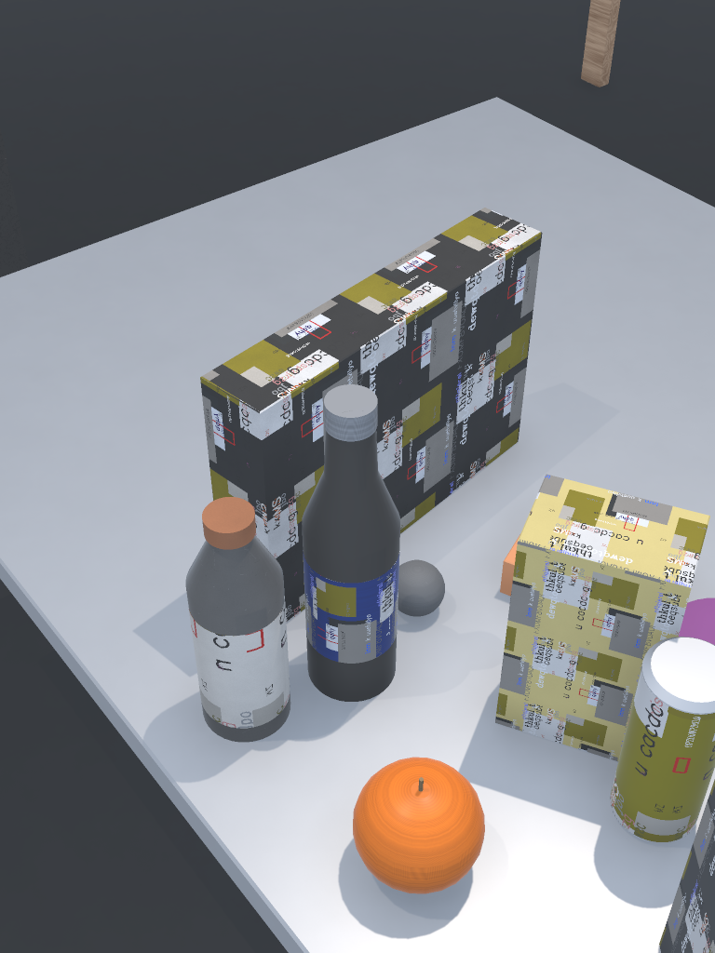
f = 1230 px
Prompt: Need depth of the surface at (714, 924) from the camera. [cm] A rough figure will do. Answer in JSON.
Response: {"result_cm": 59}

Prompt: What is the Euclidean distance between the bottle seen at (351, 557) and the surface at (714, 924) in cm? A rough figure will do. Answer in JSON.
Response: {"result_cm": 28}

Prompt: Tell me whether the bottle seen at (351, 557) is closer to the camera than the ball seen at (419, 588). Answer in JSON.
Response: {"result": true}

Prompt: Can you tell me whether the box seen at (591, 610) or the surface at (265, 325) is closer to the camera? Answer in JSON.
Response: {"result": "box seen at (591, 610)"}

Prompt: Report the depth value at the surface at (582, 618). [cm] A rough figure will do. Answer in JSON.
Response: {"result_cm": 71}

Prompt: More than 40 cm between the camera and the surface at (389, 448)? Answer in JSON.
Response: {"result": true}

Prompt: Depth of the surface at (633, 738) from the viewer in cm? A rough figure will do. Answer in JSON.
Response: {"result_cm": 69}

